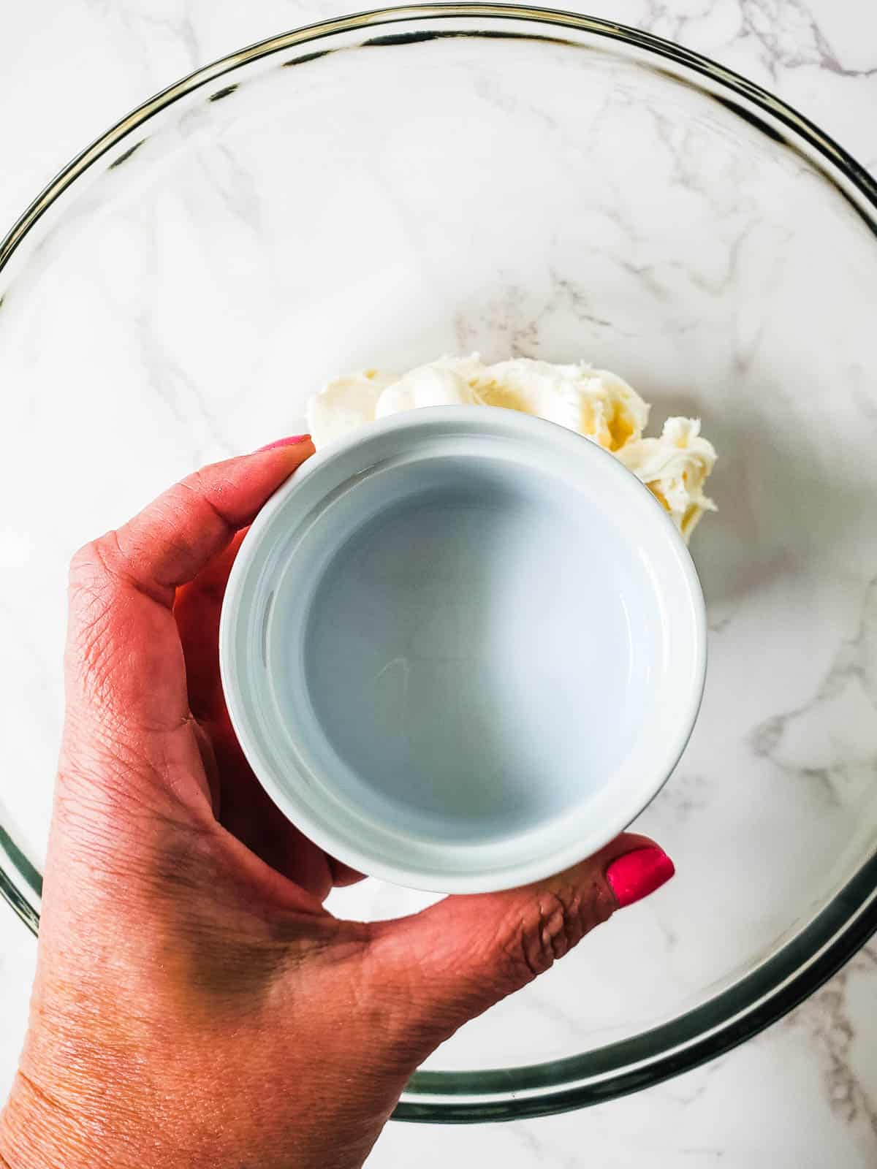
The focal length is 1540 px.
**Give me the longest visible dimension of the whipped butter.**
Tip to tip, the whipped butter measures about 80 mm.

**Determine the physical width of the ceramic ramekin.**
The physical width of the ceramic ramekin comes out to 95 mm.

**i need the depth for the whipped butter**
The range from the camera to the whipped butter is 319 mm.

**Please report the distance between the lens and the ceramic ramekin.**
The ceramic ramekin sits 309 mm from the camera.

